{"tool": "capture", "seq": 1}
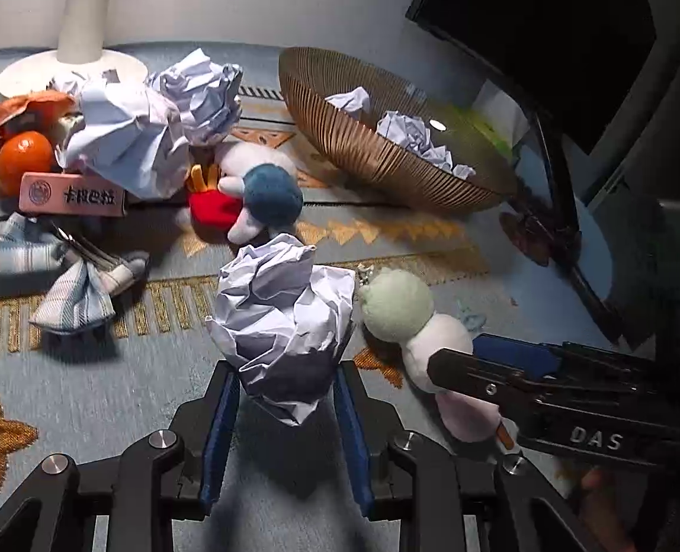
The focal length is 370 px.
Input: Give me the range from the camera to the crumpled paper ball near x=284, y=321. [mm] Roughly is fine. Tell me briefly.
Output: Close to 109 mm.
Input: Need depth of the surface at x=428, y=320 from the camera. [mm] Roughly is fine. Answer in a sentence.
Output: Its depth is about 200 mm.
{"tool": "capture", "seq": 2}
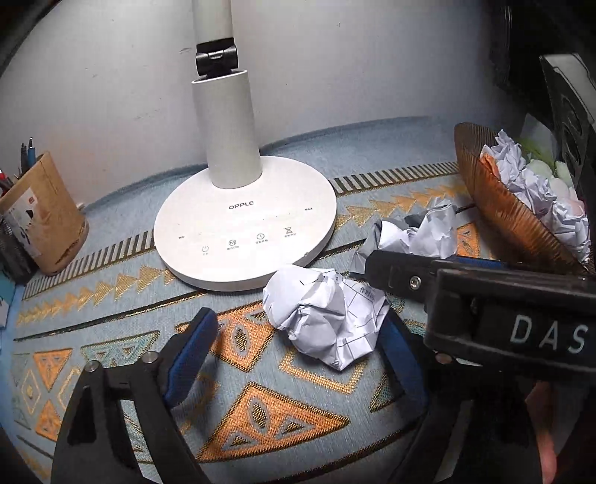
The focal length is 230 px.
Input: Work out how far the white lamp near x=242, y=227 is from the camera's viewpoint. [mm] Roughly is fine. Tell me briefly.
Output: Maybe 164 mm.
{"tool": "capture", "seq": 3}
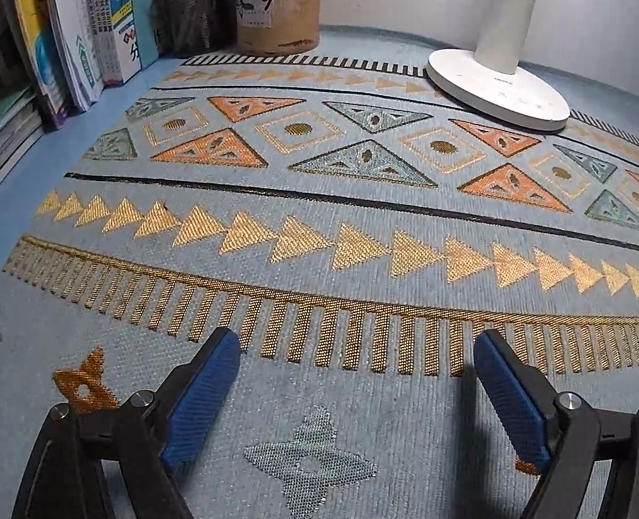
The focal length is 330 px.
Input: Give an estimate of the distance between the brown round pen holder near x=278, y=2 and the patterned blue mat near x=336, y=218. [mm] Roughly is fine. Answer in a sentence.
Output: My estimate is 254 mm.
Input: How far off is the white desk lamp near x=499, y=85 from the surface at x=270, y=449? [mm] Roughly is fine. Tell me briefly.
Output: Approximately 332 mm.
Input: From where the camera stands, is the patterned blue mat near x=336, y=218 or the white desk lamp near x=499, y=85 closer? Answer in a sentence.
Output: That would be the patterned blue mat.
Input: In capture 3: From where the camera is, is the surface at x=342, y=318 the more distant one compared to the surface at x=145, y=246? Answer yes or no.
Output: no
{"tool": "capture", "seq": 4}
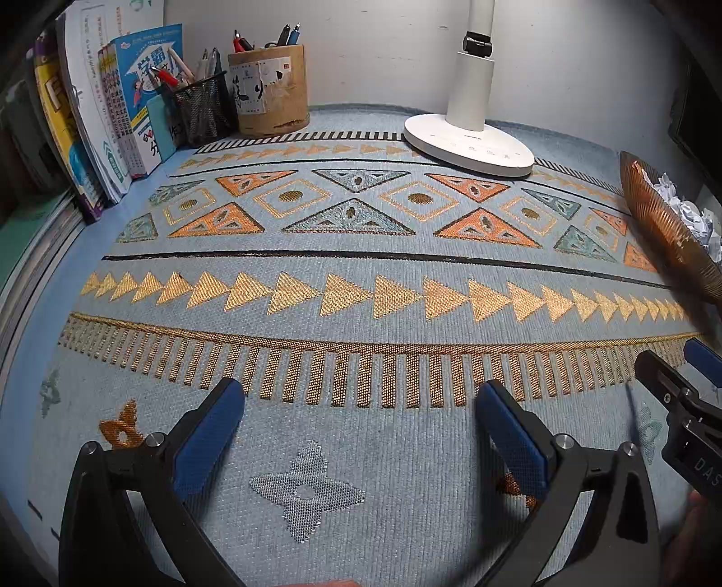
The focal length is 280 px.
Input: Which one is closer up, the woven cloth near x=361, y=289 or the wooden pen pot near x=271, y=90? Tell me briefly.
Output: Going with the woven cloth.
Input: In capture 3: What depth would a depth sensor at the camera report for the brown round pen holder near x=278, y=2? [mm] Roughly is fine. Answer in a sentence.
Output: It's about 251 mm away.
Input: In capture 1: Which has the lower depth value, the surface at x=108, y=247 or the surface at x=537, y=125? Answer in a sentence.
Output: I'd say the surface at x=108, y=247.
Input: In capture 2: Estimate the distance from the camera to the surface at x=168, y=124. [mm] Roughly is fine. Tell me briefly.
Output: About 197 mm.
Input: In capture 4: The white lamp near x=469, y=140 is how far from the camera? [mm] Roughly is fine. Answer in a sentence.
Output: The camera is 250 mm from the white lamp near x=469, y=140.
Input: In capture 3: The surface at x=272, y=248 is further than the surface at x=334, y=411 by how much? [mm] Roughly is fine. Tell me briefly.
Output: 43 mm behind.
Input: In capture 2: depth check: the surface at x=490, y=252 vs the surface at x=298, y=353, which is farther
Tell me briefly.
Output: The surface at x=490, y=252, by depth.
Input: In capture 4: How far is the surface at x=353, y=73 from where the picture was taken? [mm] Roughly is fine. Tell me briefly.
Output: Somewhere near 290 mm.
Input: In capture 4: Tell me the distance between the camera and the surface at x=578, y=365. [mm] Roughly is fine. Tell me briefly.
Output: 118 mm, roughly.
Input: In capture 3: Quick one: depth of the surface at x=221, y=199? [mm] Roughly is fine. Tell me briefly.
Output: Depth: 174 mm.
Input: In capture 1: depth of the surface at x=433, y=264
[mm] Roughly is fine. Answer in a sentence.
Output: That's 297 mm.
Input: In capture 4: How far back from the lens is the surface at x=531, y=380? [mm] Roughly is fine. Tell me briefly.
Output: Roughly 115 mm.
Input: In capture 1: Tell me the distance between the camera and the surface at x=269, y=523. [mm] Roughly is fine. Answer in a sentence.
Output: Its depth is about 120 mm.
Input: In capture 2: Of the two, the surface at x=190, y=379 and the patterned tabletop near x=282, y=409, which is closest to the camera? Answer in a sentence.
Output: The surface at x=190, y=379 sits closer.
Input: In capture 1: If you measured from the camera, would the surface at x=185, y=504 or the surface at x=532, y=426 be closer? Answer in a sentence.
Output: The surface at x=185, y=504 is in front.
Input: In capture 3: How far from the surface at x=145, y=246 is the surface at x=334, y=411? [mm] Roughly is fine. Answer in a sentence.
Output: It comes to 122 mm.
